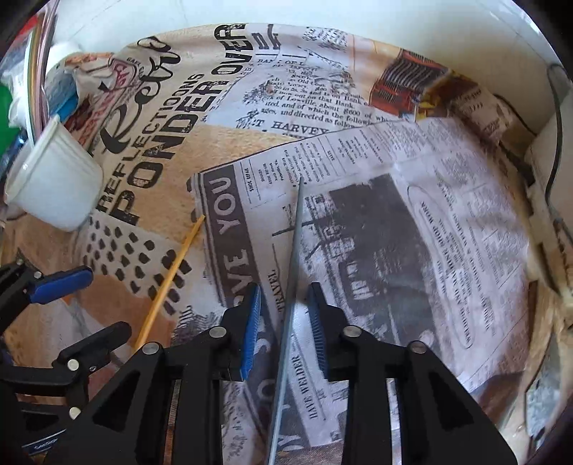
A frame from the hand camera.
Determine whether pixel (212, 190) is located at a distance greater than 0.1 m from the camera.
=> Yes
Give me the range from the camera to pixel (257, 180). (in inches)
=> About 6.0 in
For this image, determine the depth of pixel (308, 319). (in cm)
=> About 12.0 cm
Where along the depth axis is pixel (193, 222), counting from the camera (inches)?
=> About 5.8 in
